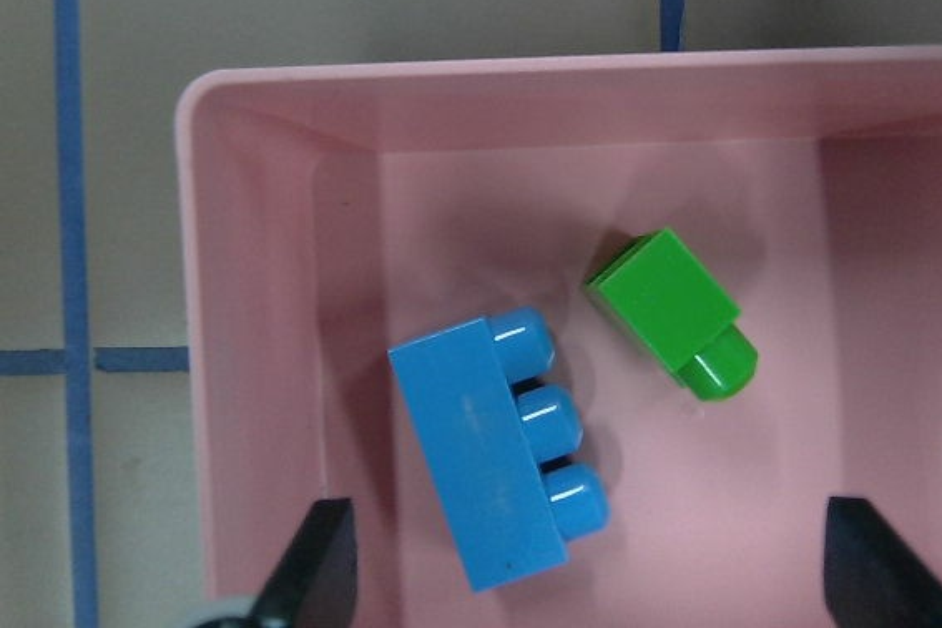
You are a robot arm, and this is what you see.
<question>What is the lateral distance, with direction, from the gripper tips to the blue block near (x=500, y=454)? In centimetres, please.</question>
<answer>2.6 centimetres to the left to line up with the blue block near (x=500, y=454).</answer>
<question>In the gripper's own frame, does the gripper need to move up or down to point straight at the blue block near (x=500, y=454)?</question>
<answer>In the gripper frame, pointing straight at the blue block near (x=500, y=454) requires the gripper to move down.</answer>
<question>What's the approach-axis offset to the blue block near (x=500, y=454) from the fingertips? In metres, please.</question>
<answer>About 0.118 metres along the axis.</answer>
